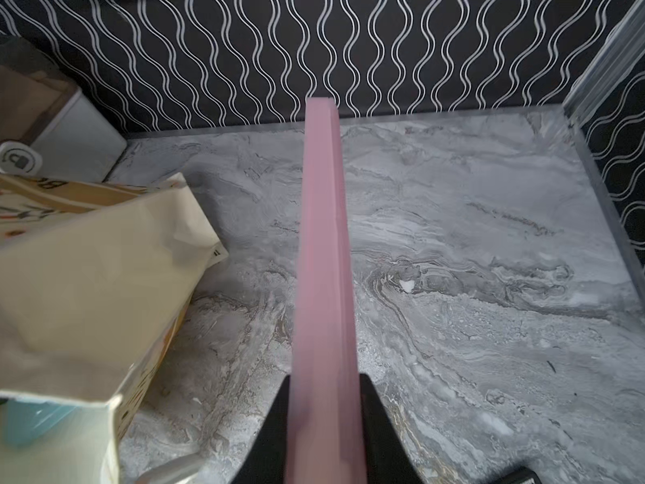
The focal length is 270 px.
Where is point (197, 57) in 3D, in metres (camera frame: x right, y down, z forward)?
(-0.232, -0.321, 0.507)

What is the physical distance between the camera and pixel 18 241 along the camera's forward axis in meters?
0.199

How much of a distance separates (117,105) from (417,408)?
30.38 inches

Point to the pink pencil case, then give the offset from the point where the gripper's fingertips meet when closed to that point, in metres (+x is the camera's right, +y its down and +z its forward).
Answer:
(326, 272), offset (-0.002, -0.039, -0.001)

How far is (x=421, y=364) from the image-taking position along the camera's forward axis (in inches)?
13.92

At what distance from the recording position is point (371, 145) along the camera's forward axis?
0.517 m

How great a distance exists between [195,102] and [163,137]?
0.344ft

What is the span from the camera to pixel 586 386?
0.318m

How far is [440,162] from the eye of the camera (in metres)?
0.478

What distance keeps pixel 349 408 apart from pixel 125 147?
0.743 metres

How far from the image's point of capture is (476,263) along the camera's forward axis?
0.396 meters

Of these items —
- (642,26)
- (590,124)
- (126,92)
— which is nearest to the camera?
(642,26)

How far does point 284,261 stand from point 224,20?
0.393m

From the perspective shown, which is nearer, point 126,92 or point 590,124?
point 590,124

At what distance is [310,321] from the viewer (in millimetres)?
86

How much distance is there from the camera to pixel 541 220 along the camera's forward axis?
409mm

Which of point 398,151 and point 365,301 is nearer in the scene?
point 365,301

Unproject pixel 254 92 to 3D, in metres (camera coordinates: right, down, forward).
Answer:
(-0.141, -0.290, 0.562)
